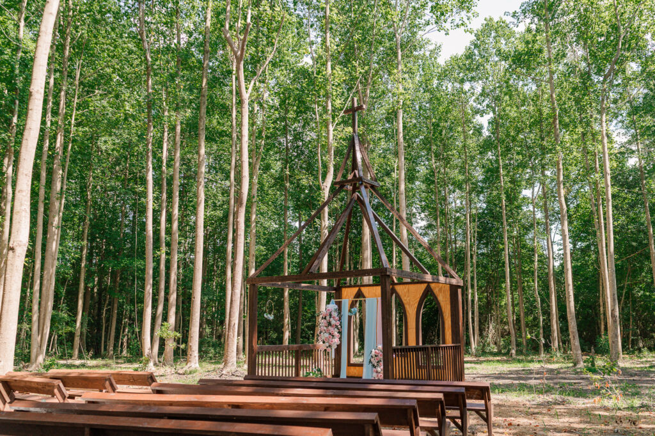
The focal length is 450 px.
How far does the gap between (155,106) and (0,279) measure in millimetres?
6959

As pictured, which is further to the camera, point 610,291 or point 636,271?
point 636,271

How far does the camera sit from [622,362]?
1638cm

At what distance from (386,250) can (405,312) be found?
57.5 feet

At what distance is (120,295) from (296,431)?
22.8 metres

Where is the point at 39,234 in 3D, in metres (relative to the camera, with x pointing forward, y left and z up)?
(13.82, 8.81, -0.50)

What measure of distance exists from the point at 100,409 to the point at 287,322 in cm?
1643

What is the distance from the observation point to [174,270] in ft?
48.7

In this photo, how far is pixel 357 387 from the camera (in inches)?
174

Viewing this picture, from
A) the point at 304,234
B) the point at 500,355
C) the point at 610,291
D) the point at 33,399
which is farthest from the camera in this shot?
the point at 304,234

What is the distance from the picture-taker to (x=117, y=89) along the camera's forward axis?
1598 cm

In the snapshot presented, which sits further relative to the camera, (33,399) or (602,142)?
(602,142)

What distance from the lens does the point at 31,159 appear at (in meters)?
6.91

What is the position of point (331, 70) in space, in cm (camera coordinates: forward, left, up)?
(1454, -11, 477)

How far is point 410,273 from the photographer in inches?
304

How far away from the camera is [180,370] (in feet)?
44.0

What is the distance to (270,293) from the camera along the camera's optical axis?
1077 inches

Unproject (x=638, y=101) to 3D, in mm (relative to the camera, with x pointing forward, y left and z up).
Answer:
(19141, -13184, 4946)

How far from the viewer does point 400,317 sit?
31.4 meters

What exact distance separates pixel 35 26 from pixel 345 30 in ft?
37.3

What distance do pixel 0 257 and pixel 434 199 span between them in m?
20.7

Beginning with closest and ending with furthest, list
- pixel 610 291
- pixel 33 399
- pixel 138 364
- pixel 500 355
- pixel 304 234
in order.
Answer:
1. pixel 33 399
2. pixel 610 291
3. pixel 138 364
4. pixel 500 355
5. pixel 304 234

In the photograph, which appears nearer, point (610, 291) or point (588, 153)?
point (610, 291)
